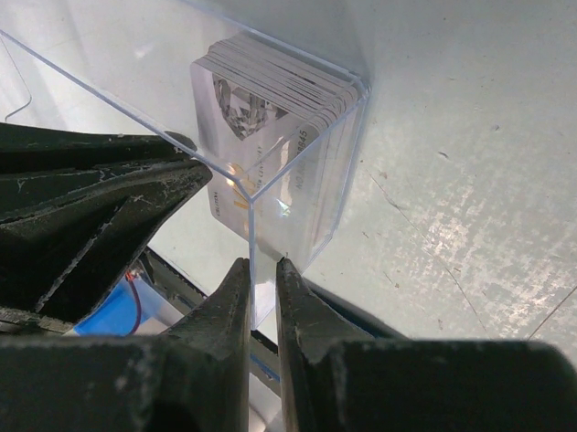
**Is pixel column 325, row 313 set back farther from the camera than pixel column 425, row 55?**
no

**Let me check the distance from pixel column 449, row 131 to pixel column 336, row 221. Answer in m. A rough figure will do.**
0.07 meters

**the camera and pixel column 449, row 131 more than 0.06 meters apart?**
yes

**State how much farther from the camera pixel column 29, row 58 is than pixel column 336, row 221. Answer in m. A rough figure will do.**
0.13 meters

**What's the camera depth reading for pixel column 372, row 146, in m? A rough figure will do.**
0.15 meters

**How far from the camera would you say pixel column 66, row 260 is, in m? A rough figure will do.**
0.13 meters

**Q: distance between pixel column 372, row 146 and pixel column 425, row 55, in m? A rough figure will do.**
0.04 meters

